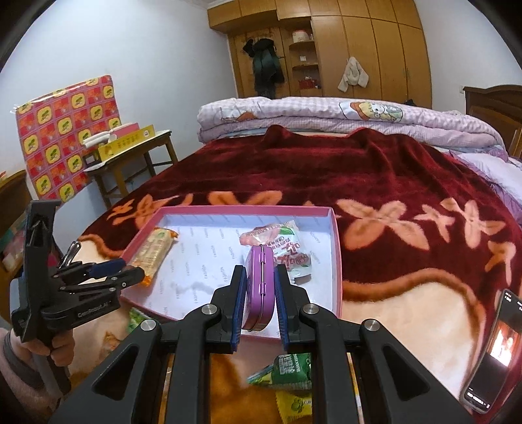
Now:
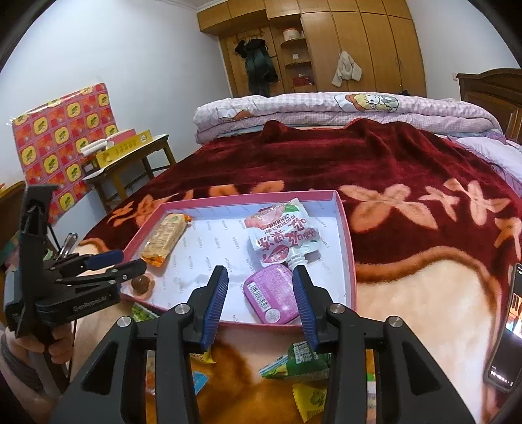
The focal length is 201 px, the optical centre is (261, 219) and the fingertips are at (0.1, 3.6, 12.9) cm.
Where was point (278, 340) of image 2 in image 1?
[266, 350]
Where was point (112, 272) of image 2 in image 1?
[112, 280]
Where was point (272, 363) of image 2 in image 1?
[259, 372]
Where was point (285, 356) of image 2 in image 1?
[271, 365]
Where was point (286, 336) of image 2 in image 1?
[273, 347]
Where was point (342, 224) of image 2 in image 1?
[335, 242]
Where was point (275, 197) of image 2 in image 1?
[272, 210]
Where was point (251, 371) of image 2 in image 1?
[240, 376]
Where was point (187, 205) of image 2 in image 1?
[185, 211]
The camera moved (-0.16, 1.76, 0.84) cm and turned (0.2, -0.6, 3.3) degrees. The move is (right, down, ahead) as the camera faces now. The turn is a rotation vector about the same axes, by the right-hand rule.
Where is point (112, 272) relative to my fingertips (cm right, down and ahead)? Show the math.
In image 1: (112, 280)
Lens distortion: too large to triangulate
Depth ≈ 14.7 cm
Right of the camera ≈ -14.2 cm
Down from the camera ≈ 5.1 cm
Offset = (right, down, depth) - fingertips = (-14.2, 5.1, 14.7) - (0.1, 3.6, 12.9) = (-14.3, 1.5, 1.8) cm
Between the fingers? no
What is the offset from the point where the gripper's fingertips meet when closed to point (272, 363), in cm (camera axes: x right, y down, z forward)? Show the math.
In image 1: (259, 372)
Lens distortion: too large to triangulate
Depth ≈ 11.3 cm
Right of the camera ≈ 0.8 cm
Down from the camera ≈ 10.0 cm
Offset = (right, down, depth) - fingertips = (0.8, 10.0, 11.3) - (0.1, 3.6, 12.9) = (0.7, 6.4, -1.6) cm
Between the fingers? no
